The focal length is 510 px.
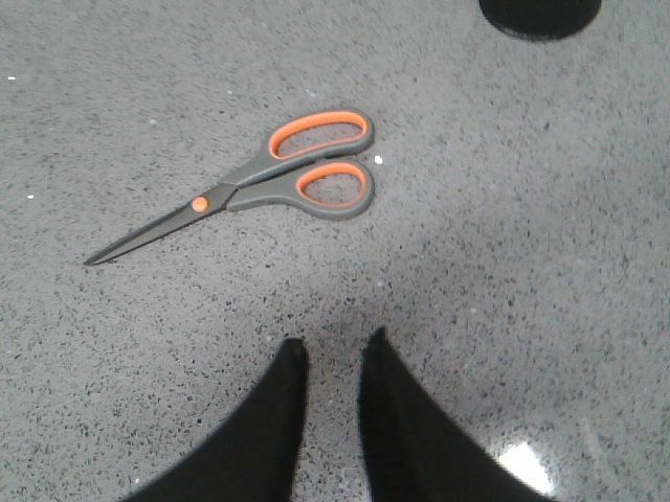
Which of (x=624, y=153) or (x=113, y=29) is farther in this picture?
(x=113, y=29)

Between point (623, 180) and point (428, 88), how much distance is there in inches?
5.22

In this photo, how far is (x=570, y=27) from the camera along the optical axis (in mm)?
342

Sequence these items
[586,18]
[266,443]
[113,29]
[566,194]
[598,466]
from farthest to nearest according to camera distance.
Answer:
1. [113,29]
2. [586,18]
3. [566,194]
4. [598,466]
5. [266,443]

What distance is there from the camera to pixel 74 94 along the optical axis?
37.8 centimetres

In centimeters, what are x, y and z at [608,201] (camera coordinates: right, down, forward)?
(16.1, -1.7, 30.7)

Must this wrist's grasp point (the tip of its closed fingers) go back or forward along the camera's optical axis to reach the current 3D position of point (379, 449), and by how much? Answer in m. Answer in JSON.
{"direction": "back", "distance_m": 0.027}

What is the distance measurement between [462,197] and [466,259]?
4.0cm

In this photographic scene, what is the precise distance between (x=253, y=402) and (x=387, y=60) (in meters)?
0.315

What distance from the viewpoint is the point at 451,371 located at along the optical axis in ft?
0.935

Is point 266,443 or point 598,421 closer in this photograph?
point 266,443

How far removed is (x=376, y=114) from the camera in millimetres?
346

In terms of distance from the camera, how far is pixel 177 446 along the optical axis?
0.288m

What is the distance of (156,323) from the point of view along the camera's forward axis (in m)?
0.313

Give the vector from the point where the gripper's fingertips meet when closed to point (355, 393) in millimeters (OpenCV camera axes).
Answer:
(11, 58, 171)

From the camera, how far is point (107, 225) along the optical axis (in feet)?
1.113

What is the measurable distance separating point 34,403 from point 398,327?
21.7 cm

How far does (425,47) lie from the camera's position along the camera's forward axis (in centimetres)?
35.9

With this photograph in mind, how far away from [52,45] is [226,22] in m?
0.135

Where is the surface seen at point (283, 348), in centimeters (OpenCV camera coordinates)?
(-1.1, 2.4, 10.4)

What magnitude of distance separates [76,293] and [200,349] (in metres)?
0.090

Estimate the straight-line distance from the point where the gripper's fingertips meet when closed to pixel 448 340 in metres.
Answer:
0.188

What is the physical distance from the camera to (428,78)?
351mm

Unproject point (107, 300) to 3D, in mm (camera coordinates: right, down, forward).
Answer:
(-141, 44, 321)

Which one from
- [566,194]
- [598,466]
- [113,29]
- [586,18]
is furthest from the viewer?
[113,29]

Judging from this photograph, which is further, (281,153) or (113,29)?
(113,29)

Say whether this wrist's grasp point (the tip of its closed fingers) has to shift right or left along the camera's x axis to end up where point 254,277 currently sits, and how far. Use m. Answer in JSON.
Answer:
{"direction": "left", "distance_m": 0.049}
